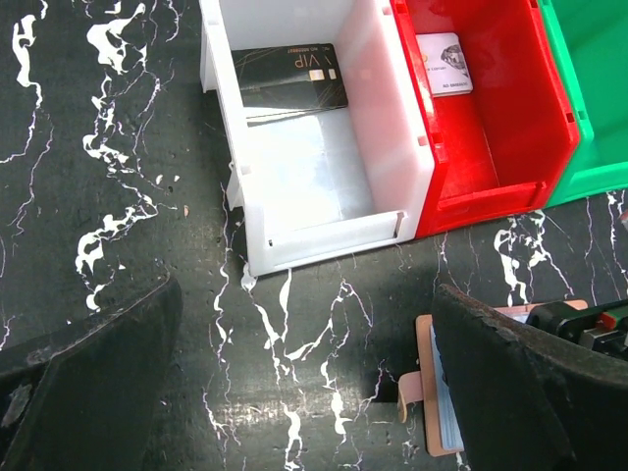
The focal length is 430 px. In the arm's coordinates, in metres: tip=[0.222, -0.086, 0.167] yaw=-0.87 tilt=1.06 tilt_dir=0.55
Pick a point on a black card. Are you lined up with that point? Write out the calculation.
Black card: pixel (290, 82)
Spot straight below the gripper: (246, 300)
Error right in the picture ≈ 0.029 m
Error up in the picture ≈ 0.166 m
Picture right, in the arm's axes = (cos(yaw), sin(yaw)) = (cos(-0.87), sin(-0.87)) = (0.645, -0.764)
Picture up, in the arm's axes = (-sin(yaw), cos(yaw)) = (0.764, 0.645)
Move = error right · picture right + error up · picture up = 0.029 · (0.645, -0.764) + 0.166 · (0.764, 0.645) = (0.146, 0.085) m
New position = tip + move = (0.222, -0.086) + (0.146, 0.085) = (0.368, -0.001) m
Distance to move = √(0.146² + 0.085²) = 0.169 m
Lined up (within 0.02 m)? 0.169 ≥ 0.02, so no
